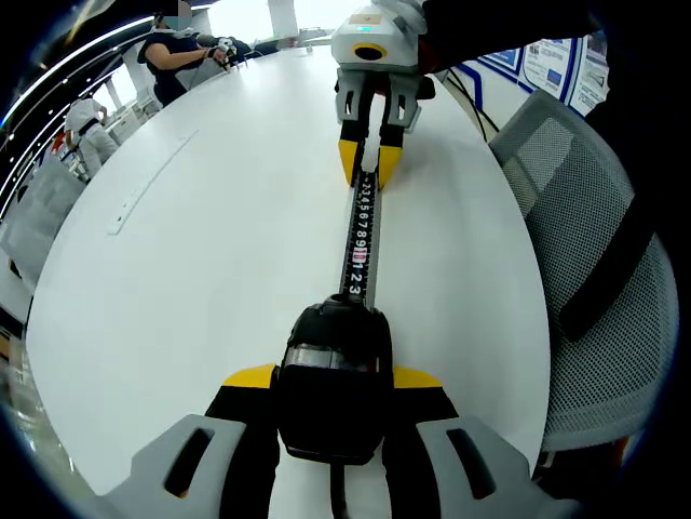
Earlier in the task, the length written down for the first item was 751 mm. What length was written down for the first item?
The length written down for the first item was 751 mm.
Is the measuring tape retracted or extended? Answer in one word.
Extended
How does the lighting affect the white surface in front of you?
The lighting is bright, making the white surface look washed out.
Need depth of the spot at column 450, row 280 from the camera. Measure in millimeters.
184
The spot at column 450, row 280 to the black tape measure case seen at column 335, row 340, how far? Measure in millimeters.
146
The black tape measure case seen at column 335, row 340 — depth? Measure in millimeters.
78
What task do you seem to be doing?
Pulling out a tape measure
